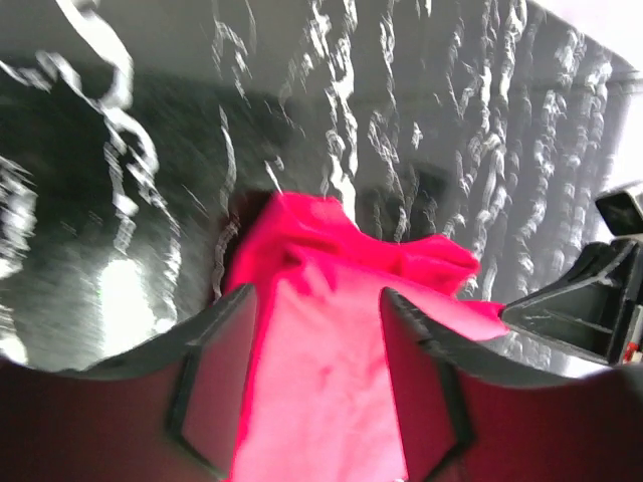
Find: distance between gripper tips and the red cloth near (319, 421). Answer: ~15.5 cm.
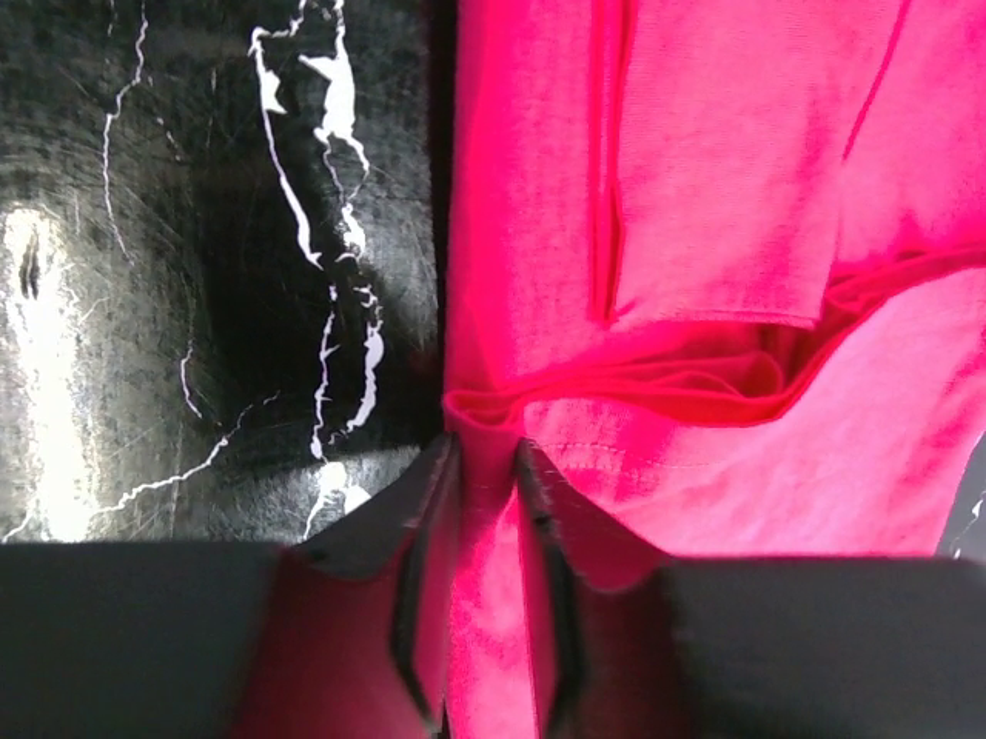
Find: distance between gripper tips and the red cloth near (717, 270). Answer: ~7.4 cm.
